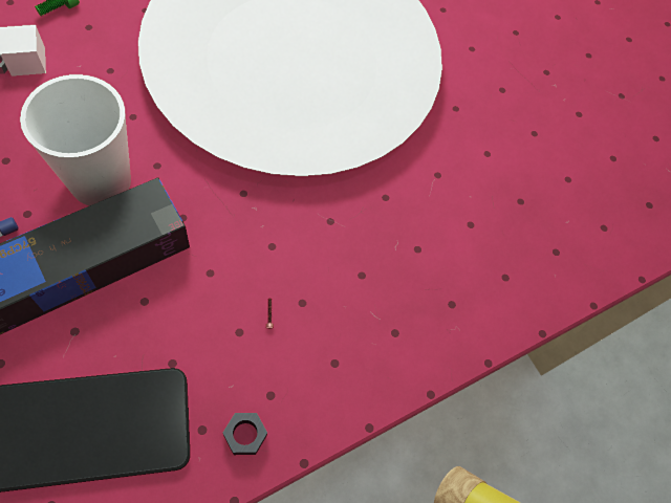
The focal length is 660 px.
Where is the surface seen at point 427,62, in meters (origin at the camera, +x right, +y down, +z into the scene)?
(0.081, -0.167, 0.582)

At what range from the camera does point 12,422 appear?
43.0 cm

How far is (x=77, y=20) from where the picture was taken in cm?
58.0

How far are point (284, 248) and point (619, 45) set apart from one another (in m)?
0.395

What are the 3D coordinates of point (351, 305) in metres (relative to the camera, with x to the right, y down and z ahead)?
(0.012, 0.041, 0.499)

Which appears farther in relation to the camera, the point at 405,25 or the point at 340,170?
the point at 405,25

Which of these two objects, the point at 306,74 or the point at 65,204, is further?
the point at 306,74

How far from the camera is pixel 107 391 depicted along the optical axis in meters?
0.445

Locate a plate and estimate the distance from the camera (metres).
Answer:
(291,78), 0.576 metres

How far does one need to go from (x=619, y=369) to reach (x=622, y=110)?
1.039 m

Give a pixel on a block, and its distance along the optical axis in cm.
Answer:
(22, 50), 52.7 cm

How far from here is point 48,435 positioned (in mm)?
429

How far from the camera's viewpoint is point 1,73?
54.8 centimetres

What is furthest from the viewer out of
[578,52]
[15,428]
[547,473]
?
[547,473]

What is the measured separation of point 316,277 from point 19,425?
0.742 ft

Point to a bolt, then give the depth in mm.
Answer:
(53,5), 570 mm

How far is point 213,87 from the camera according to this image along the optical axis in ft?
1.841

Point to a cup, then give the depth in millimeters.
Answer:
(80, 128), 491 millimeters

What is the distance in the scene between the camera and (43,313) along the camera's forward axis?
0.467 m

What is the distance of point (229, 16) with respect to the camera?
0.596 m

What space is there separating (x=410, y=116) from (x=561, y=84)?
16.4 centimetres
